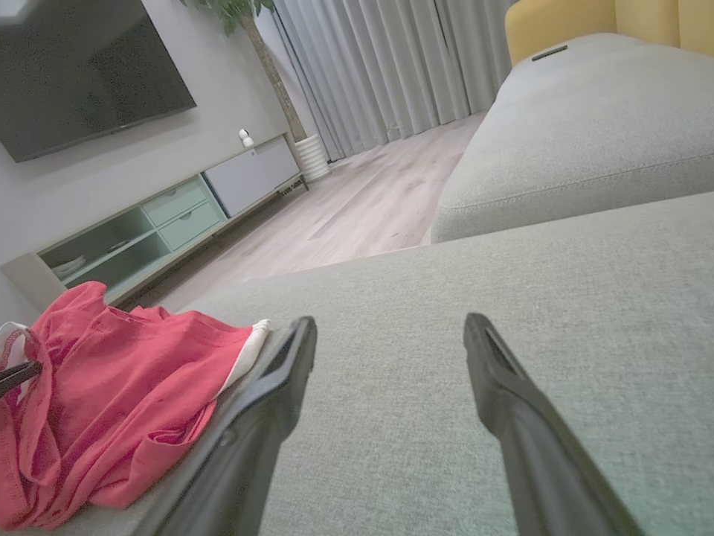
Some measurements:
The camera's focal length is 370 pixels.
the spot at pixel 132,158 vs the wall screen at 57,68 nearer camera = The wall screen at 57,68
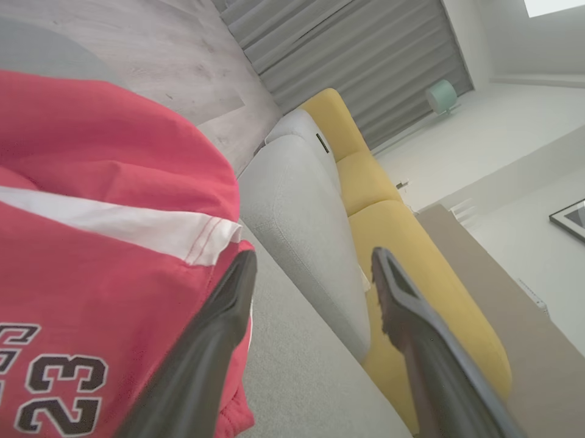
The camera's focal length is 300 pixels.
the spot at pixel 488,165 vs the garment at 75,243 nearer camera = The garment at 75,243
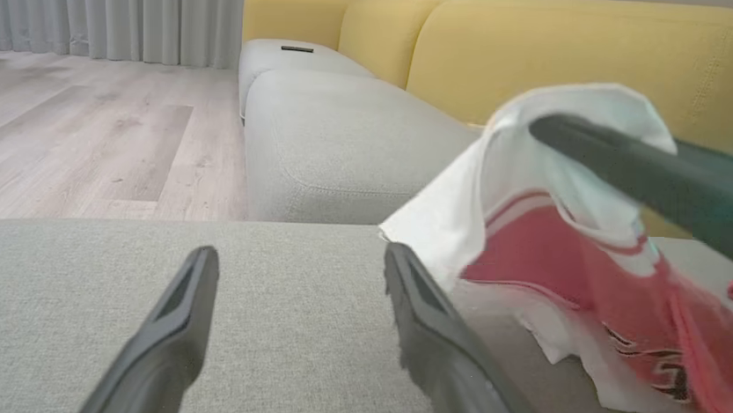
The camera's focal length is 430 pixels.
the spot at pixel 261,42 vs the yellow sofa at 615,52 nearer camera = The yellow sofa at 615,52
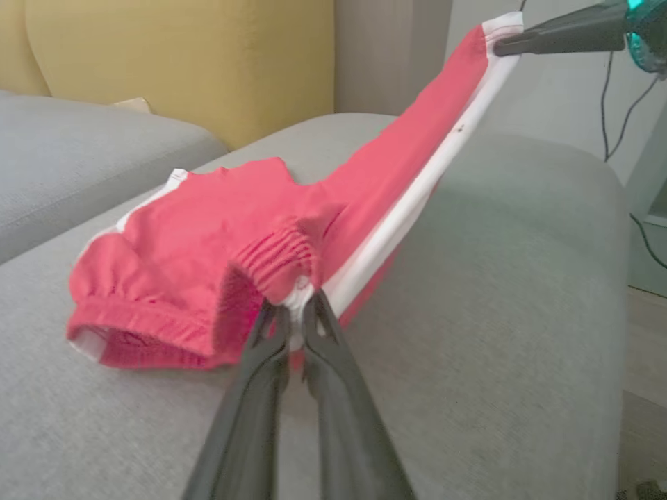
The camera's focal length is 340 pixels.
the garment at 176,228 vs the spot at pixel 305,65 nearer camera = The garment at 176,228
